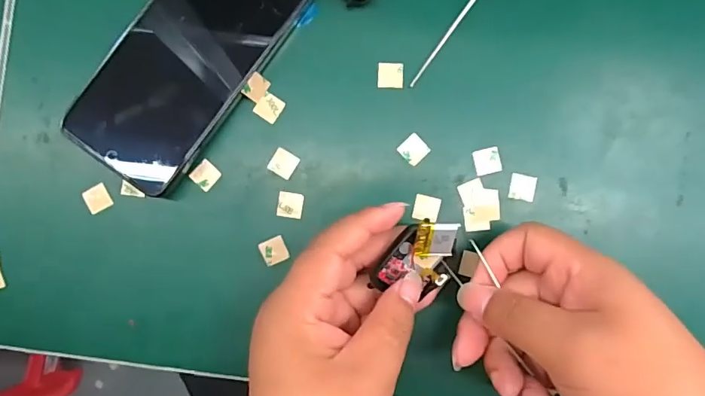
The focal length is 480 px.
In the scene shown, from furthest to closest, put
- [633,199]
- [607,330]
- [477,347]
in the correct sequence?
[633,199]
[477,347]
[607,330]

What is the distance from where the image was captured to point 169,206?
298 millimetres

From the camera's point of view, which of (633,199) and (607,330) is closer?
(607,330)

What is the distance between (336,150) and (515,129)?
11.2 centimetres

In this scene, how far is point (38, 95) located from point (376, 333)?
0.26 meters

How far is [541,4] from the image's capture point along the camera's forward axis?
289mm

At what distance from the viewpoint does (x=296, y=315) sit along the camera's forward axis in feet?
0.74

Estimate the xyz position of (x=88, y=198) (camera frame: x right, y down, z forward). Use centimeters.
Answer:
(-16.4, 0.0, 29.5)

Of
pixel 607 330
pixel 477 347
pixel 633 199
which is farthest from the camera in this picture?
pixel 633 199

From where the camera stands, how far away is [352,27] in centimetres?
29.6

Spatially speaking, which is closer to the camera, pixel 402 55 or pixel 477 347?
pixel 477 347

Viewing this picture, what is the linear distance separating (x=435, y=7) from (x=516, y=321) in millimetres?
191

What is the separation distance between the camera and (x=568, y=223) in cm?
29.3

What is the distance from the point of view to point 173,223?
299 mm

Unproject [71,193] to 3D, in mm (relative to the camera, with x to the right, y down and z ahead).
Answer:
(-176, -3, 299)

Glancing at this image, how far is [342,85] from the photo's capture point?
29.7cm

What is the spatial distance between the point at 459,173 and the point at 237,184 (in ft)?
0.46

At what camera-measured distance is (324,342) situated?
0.737 feet

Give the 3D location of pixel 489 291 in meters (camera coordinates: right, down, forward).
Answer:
(0.071, 0.049, 0.248)

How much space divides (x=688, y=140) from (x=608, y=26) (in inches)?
3.38

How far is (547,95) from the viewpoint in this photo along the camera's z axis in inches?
11.60

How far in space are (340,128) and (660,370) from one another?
20.2 cm

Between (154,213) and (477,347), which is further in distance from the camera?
(154,213)
